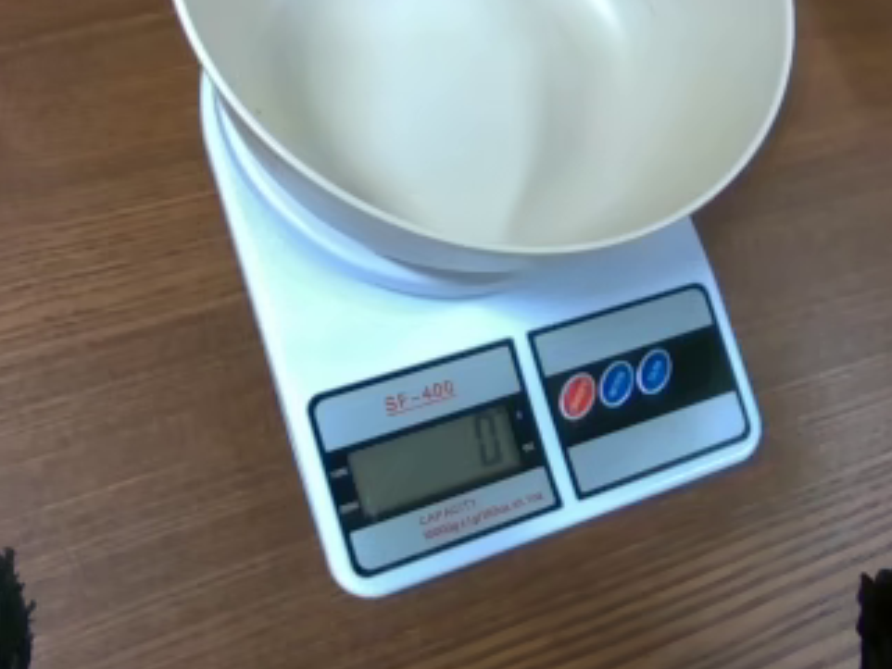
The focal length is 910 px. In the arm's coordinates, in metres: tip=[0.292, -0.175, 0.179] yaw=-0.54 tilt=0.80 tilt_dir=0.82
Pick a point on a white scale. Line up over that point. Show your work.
White scale: at (534, 401)
Going straight down, the gripper lands at: (330, 603)
Error right in the image ≈ 0.059 m
Error up in the image ≈ 0.061 m
Image right, in the arm's axes = (cos(yaw), sin(yaw)) = (cos(-0.54), sin(-0.54)) = (0.858, -0.514)
Image up, in the arm's axes = (-sin(yaw), cos(yaw)) = (0.514, 0.858)
Move = error right * image right + error up * image up = 0.059 * (0.858, -0.514) + 0.061 * (0.514, 0.858) = (0.082, 0.022) m
Target = tip + move = (0.292, -0.175) + (0.082, 0.022) = (0.374, -0.153) m
Distance to move = sqrt(0.082^2 + 0.022^2) = 0.085 m
Lined up before moving (within 0.02 m)? 0.085 >= 0.02, so no
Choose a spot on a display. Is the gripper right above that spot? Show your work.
Display: at (412, 470)
Going straight down, the gripper lands at: (330, 603)
Error right in the image ≈ 0.021 m
Error up in the image ≈ 0.038 m
Image right, in the arm's axes = (cos(yaw), sin(yaw)) = (cos(-0.54), sin(-0.54)) = (0.858, -0.514)
Image up, in the arm's axes = (-sin(yaw), cos(yaw)) = (0.514, 0.858)
Move = error right * image right + error up * image up = 0.021 * (0.858, -0.514) + 0.038 * (0.514, 0.858) = (0.038, 0.022) m
Target = tip + move = (0.292, -0.175) + (0.038, 0.022) = (0.330, -0.153) m
Distance to move = sqrt(0.038^2 + 0.022^2) = 0.044 m
Lined up (within 0.02 m)? 0.044 >= 0.02, so no
